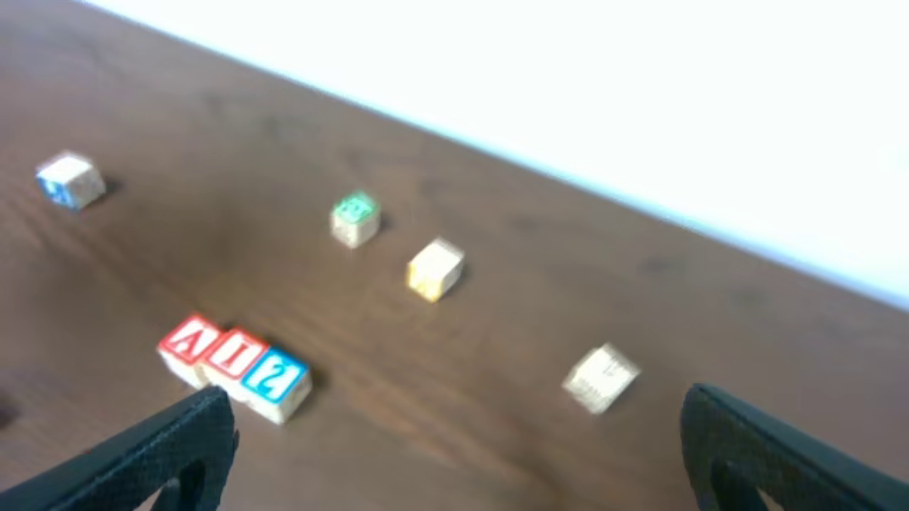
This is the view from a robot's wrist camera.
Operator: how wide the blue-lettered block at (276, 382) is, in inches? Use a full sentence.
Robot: The true width of the blue-lettered block at (276, 382) is 1.5 inches.
